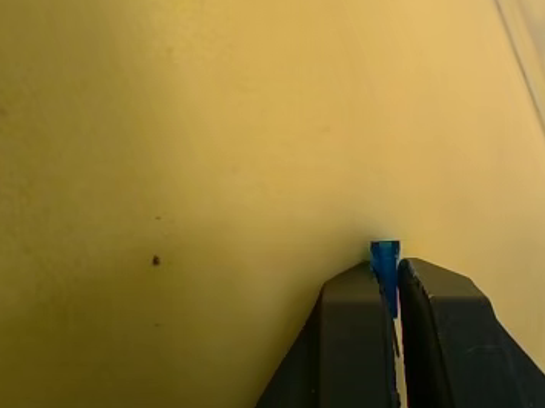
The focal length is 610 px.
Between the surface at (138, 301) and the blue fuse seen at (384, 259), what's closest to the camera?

the surface at (138, 301)

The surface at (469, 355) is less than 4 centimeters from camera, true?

nope

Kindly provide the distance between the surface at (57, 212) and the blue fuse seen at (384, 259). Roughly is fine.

5 centimeters

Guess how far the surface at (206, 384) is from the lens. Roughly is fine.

7 centimeters

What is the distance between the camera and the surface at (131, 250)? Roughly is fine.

7 centimeters

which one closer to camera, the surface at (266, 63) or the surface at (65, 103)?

the surface at (65, 103)

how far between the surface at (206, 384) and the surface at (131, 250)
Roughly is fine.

2 centimeters

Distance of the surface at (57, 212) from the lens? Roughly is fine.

6 centimeters

